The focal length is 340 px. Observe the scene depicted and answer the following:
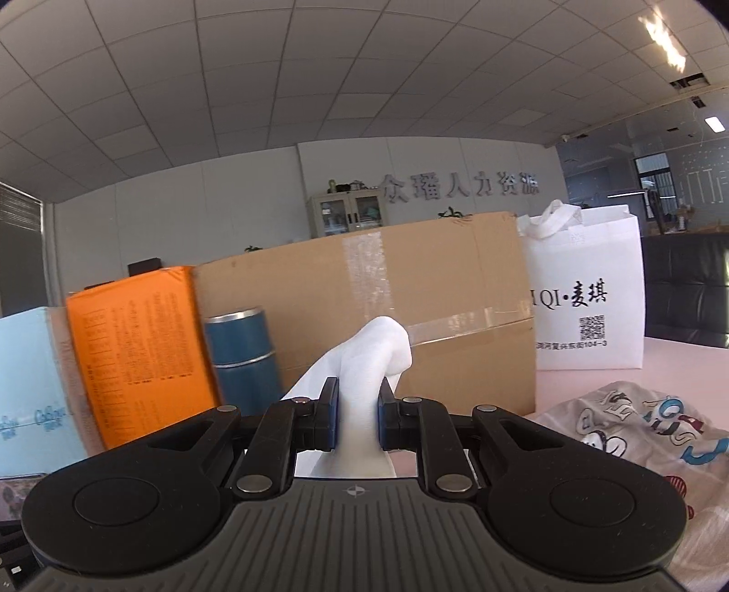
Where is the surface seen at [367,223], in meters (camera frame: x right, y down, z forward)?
(0.168, -0.891, 3.757)

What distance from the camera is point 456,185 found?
4.35m

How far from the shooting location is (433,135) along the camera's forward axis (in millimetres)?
4215

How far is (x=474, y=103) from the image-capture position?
324.9 centimetres

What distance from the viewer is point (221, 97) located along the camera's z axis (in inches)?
92.75

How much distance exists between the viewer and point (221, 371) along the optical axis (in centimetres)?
30.5

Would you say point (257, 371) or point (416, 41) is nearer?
point (257, 371)

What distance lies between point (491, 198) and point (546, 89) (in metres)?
1.95

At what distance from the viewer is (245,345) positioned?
0.30 meters

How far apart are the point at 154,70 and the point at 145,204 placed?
2.08 metres

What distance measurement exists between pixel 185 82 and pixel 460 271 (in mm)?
2678

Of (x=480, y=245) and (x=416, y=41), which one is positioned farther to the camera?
(x=416, y=41)

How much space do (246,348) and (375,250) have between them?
0.18 m

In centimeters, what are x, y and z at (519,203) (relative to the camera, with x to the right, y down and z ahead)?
(257.7, -153.8, 466.4)

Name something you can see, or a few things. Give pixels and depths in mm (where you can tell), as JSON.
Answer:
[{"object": "glass-fronted cabinet", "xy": [349, 213]}, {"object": "grid-tile ceiling", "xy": [319, 82], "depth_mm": 2511}]

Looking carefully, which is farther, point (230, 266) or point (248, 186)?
point (248, 186)

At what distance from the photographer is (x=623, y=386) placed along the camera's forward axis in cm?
31.8

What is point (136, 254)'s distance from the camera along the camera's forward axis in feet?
11.11
